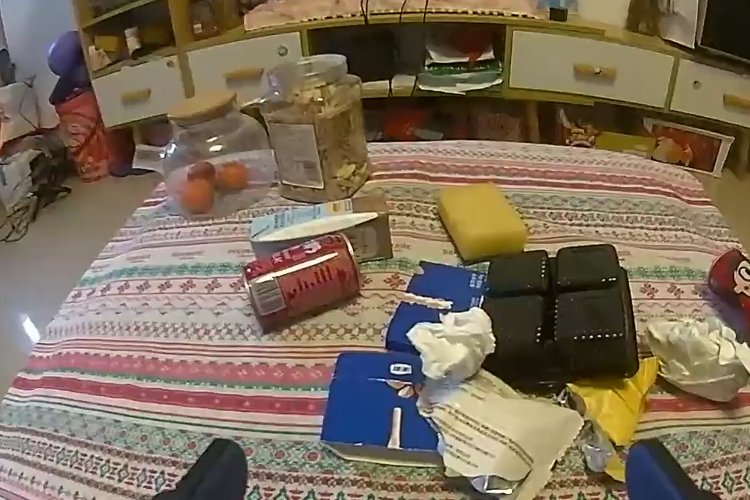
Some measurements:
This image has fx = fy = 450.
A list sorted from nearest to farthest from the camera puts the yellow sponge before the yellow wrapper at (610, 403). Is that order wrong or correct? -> Wrong.
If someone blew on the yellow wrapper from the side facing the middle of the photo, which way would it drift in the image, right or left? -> Right.
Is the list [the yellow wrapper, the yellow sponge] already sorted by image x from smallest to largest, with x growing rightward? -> No.
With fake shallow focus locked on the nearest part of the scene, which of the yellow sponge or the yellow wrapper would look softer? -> The yellow sponge.
